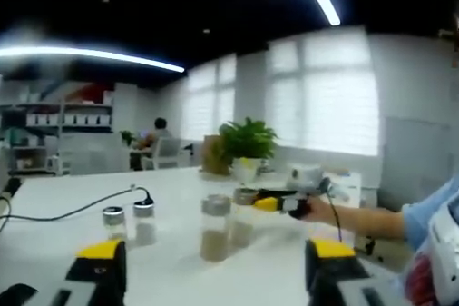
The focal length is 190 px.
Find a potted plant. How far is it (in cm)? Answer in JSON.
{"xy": [249, 143], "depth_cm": 105.7}
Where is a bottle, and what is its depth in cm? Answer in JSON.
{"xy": [216, 206], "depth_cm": 31.8}
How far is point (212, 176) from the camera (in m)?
1.182
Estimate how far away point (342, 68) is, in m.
1.895
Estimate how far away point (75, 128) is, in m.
3.773
